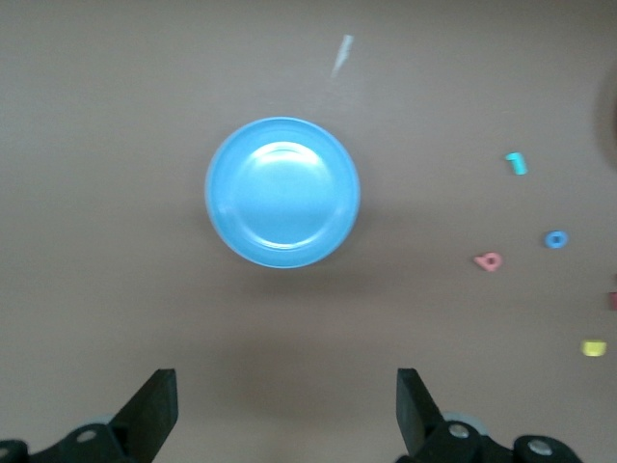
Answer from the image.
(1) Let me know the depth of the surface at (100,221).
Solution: roughly 52.0 cm
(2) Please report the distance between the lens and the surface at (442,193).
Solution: roughly 51.4 cm
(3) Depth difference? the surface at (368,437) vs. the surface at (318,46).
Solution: roughly 11.6 cm
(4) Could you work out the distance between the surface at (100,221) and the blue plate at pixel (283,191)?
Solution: roughly 26.1 cm
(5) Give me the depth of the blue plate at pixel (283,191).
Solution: roughly 50.8 cm
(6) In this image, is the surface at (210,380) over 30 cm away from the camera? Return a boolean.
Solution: true
